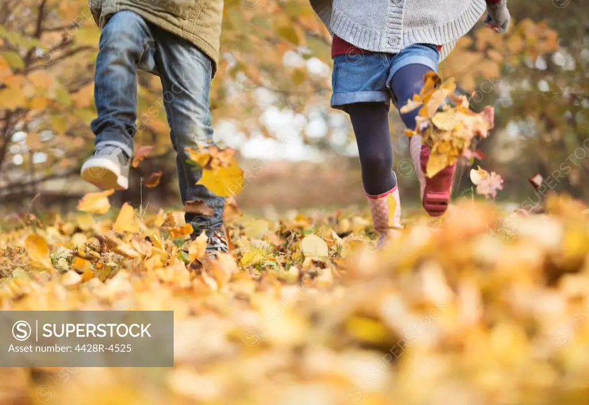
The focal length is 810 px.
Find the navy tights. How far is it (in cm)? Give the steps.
Position in the image: (379, 130)
Edges: (364, 188), (407, 65)
Apparent size = sqrt((407 - 364)**2 + (188 - 65)**2) = 130 px
True size ~ 34.2 cm
Distance = focal length * true size / apparent size = 810 * 34.2 / 130 = 213.1 cm
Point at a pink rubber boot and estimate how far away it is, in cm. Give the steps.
Position in the image: (432, 184)
Edges: (415, 134), (443, 213)
Apparent size = sqrt((443 - 415)**2 + (213 - 134)**2) = 84 px
True size ~ 19.0 cm
Distance = focal length * true size / apparent size = 810 * 19.0 / 84 = 183.2 cm
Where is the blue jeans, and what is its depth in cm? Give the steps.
Position in the image: (178, 99)
Edges: (116, 14), (218, 228)
Apparent size = sqrt((218 - 116)**2 + (228 - 14)**2) = 237 px
True size ~ 61.1 cm
Distance = focal length * true size / apparent size = 810 * 61.1 / 237 = 208.8 cm
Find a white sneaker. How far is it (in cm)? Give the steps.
Position in the image: (107, 168)
Edges: (81, 167), (129, 169)
Apparent size = sqrt((129 - 81)**2 + (169 - 167)**2) = 48 px
True size ~ 10.8 cm
Distance = focal length * true size / apparent size = 810 * 10.8 / 48 = 182.2 cm
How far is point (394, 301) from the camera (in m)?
1.267
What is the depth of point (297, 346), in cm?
127.7
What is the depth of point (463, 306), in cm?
125.1
